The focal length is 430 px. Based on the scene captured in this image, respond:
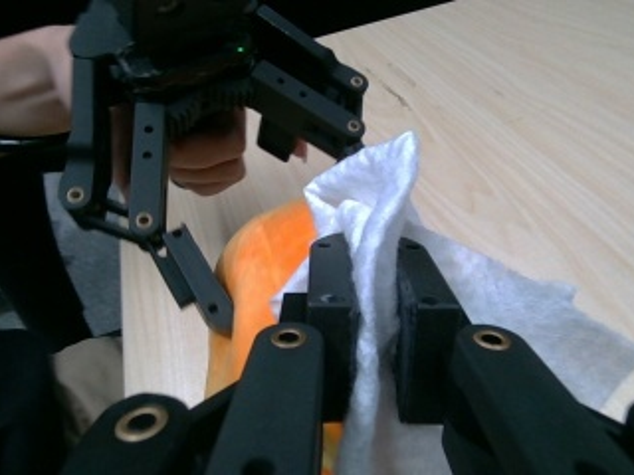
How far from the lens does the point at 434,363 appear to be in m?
0.074

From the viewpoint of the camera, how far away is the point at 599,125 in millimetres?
334

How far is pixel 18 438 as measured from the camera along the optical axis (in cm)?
25.7

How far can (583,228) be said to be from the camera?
0.264 meters

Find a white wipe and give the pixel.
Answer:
(375, 212)

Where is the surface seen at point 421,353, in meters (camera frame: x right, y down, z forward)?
(0.018, 0.020, 0.073)

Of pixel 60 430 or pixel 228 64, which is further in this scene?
pixel 60 430

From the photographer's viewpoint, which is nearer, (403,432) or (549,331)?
(403,432)

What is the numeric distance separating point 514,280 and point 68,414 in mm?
330

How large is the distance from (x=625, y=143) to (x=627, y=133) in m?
0.015

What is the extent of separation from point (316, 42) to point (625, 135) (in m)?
0.274

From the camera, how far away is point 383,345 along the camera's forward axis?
0.083 metres

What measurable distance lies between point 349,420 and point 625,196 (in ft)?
0.944

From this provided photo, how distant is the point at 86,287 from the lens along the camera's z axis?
3.839ft

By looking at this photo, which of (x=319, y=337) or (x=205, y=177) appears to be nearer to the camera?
(x=319, y=337)

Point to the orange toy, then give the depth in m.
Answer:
[262, 262], 0.123 m

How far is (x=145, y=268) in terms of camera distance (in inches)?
11.39

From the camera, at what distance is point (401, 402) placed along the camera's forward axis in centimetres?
7.8

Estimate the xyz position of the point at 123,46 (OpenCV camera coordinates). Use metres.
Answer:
(-0.069, -0.069, 0.154)
